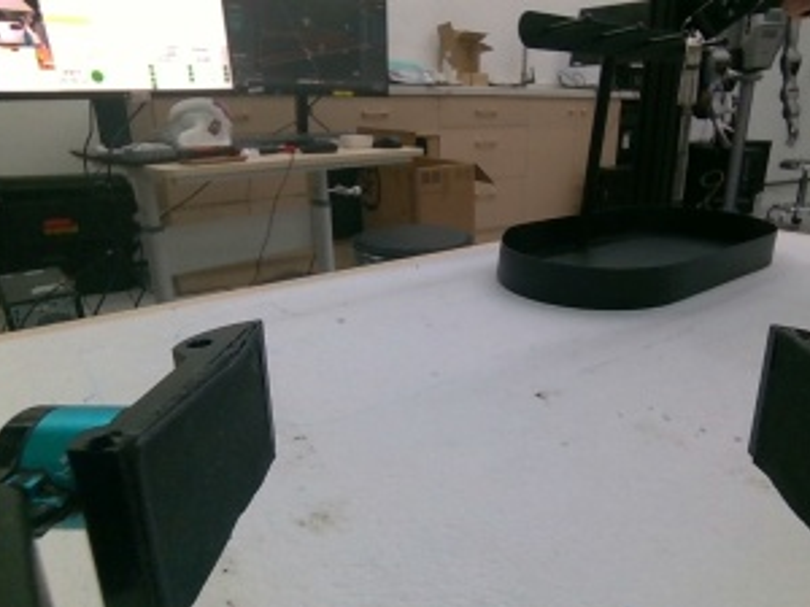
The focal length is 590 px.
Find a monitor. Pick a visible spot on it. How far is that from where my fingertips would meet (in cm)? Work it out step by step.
Where the fingertips would meet: pixel (503, 362), depth ≈ 11.4 cm
Monitor: pixel (309, 44), depth ≈ 158.0 cm
Ahead = object depth - fingertip depth = 158.0 - 11.4 = 146.6 cm
Right of the fingertips ≈ -40.2 cm
Down from the fingertips ≈ -76.6 cm
Total distance = √(ahead² + right² + down²) = √(146.6² + (-40.2)² + (-76.6)²) = 170.2 cm
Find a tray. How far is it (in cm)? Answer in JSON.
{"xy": [681, 263], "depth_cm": 42.3}
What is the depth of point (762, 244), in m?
0.503
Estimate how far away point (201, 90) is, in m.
1.498
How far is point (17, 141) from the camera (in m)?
1.972
